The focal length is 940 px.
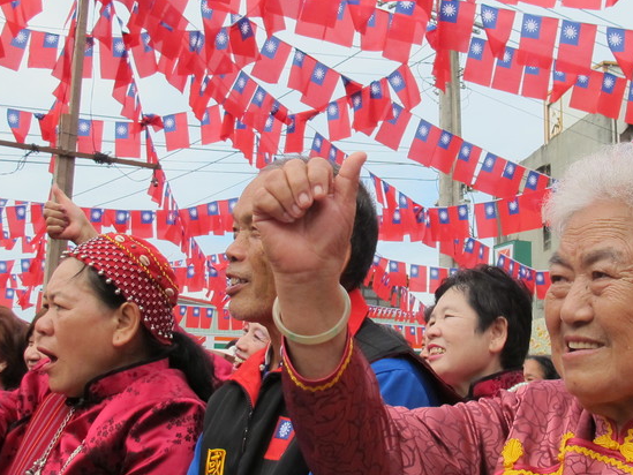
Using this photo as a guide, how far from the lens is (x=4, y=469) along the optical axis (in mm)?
2965

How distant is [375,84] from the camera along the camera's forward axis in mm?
7925

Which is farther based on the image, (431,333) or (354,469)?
(431,333)

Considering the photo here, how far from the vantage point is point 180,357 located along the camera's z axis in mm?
2998

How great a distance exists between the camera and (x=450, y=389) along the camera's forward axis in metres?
2.33

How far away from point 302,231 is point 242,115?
6.58 metres

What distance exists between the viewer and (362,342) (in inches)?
88.6

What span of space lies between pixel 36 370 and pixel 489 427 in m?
1.88

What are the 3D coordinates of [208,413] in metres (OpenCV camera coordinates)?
(-0.28, 0.46, 2.48)

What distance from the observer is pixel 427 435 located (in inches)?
77.2

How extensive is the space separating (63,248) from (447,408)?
6225 mm

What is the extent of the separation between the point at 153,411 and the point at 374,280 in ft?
40.1

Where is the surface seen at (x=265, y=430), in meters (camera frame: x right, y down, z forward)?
(-0.12, 0.46, 2.22)

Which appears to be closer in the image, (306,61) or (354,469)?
(354,469)

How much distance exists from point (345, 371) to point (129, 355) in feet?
4.31

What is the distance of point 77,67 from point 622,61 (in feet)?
13.4

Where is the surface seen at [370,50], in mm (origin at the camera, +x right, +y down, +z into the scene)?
(395, -1343, 6779)

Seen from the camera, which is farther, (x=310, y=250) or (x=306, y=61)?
(x=306, y=61)

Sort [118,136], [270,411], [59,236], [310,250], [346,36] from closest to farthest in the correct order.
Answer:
[310,250], [270,411], [59,236], [346,36], [118,136]

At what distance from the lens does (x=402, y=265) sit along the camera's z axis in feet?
47.6

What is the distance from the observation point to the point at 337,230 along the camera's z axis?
1.75 m

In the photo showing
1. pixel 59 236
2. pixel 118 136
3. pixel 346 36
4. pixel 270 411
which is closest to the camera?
pixel 270 411

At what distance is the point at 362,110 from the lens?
7988 millimetres
